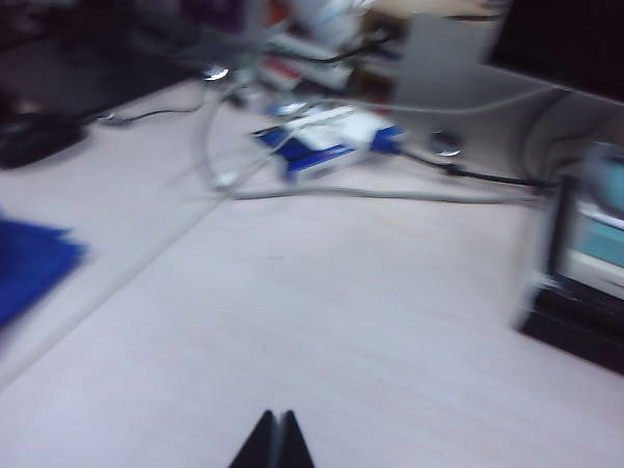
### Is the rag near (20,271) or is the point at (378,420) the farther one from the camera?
It's the rag near (20,271).

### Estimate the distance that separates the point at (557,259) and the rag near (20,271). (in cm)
Estimated: 46.5 centimeters.

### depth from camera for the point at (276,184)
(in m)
Around 0.552 meters.

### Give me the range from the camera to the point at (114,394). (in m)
Roughly 0.336 meters.

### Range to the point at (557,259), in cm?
The camera is 42.3 centimeters from the point at (557,259).

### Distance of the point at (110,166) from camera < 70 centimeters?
yes

